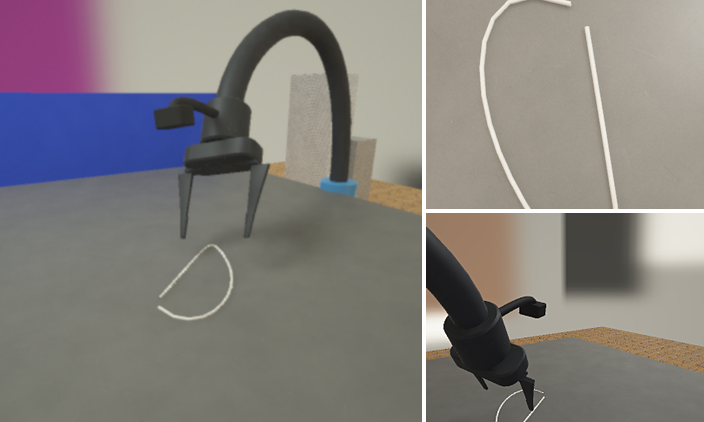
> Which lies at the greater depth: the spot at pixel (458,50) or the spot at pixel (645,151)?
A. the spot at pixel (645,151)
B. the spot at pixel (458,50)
B
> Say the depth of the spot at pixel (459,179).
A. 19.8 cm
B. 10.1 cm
A
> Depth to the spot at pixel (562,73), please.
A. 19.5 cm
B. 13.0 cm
A
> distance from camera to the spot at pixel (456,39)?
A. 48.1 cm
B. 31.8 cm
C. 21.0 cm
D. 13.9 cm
C
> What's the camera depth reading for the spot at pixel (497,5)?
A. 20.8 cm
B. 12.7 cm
A
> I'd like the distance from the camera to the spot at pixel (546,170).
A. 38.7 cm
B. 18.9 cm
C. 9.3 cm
B
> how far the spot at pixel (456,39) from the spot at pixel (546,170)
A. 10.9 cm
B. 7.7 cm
A
